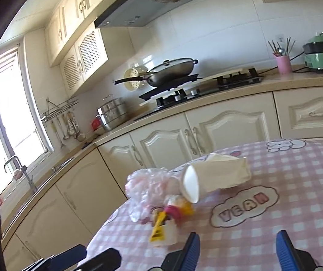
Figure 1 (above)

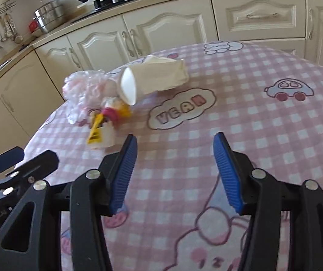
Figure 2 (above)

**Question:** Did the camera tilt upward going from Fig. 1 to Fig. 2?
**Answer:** no

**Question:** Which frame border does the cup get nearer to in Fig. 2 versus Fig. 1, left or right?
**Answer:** left

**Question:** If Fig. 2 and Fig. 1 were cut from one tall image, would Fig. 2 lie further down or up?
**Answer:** down

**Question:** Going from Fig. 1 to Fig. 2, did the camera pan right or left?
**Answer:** right

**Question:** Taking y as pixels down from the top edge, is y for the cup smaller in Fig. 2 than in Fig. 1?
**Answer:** yes

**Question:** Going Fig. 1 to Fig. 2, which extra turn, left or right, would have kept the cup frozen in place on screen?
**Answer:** left

